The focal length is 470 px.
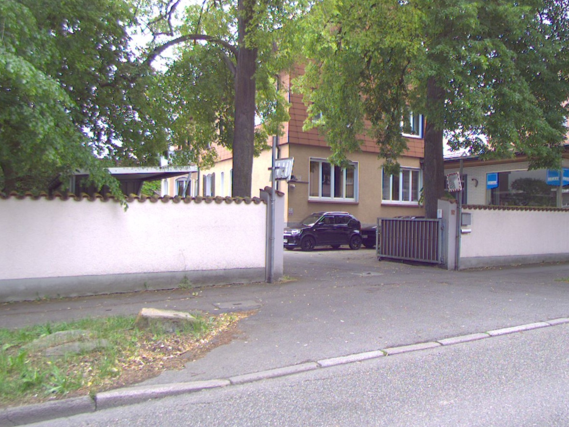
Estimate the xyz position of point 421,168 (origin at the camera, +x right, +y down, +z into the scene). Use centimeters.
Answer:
(429, -135, 1472)

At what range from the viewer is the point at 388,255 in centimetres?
1497

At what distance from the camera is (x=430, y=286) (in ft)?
31.6

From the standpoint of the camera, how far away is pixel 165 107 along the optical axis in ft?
46.5

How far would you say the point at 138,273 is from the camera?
9.07 metres

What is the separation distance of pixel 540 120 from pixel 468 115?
2454mm

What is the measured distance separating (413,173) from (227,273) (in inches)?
725

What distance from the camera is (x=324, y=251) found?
17004 mm

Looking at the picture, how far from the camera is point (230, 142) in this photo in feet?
37.5

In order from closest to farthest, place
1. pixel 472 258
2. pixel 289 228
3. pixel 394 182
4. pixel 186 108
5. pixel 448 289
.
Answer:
pixel 448 289, pixel 186 108, pixel 472 258, pixel 289 228, pixel 394 182

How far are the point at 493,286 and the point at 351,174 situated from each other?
13713mm

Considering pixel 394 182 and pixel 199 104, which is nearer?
pixel 199 104

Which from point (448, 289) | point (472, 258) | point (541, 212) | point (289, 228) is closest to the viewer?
point (448, 289)

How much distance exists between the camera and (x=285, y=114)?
1740 centimetres

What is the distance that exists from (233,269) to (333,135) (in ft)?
23.0

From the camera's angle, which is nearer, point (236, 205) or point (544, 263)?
point (236, 205)

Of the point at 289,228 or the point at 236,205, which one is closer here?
the point at 236,205

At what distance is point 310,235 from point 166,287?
35.0 feet

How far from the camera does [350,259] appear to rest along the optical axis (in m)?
14.6

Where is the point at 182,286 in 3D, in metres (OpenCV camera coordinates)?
(-1.96, 1.36, 9.25)

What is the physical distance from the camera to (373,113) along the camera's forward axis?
57.8 feet

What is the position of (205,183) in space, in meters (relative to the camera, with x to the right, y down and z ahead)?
(-5.10, -1.83, 30.66)

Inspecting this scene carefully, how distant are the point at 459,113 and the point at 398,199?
14642mm
